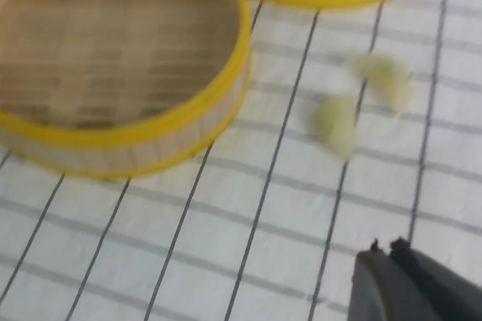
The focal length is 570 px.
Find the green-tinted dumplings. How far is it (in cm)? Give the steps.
Pixel: (337, 119)
Edge pixels: (332, 95), (332, 153)
Apparent span = 153 - 95 = 58 px
Actual span: about 4.2 cm
Depth = focal length * actual span / apparent span = 570 * 4.2 / 58 = 41.3 cm
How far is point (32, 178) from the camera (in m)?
0.421
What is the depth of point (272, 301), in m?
0.361
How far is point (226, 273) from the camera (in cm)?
37.2
